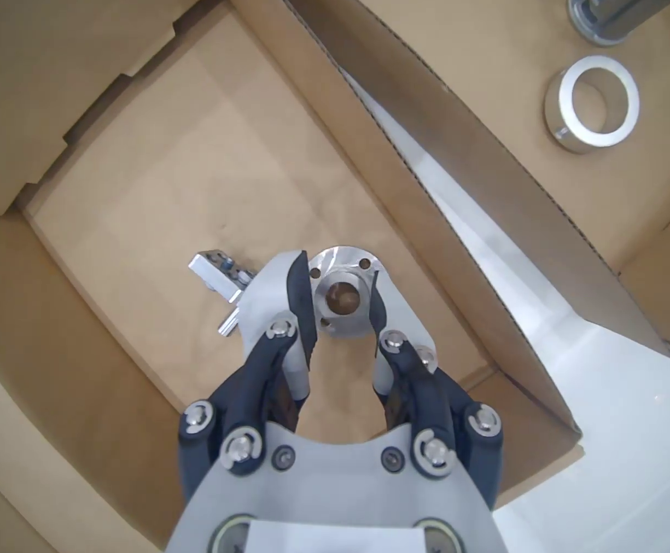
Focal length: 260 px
Prompt: Estimate the distance between the camera and the spot at pixel (122, 302).
Response: 6.4 inches

Prompt: Is the gap between the camera and the small silver bracket near (220, 277) smaller than 10 inches? Yes or no?
Response: yes

Prompt: Now find how far the spot at pixel (337, 336) is from the brown cardboard box near (144, 167).
Response: 6.1 inches

Prompt: Roughly how much farther back than the brown cardboard box near (144, 167) is the spot at pixel (578, 380)?
Response: 0.9 inches

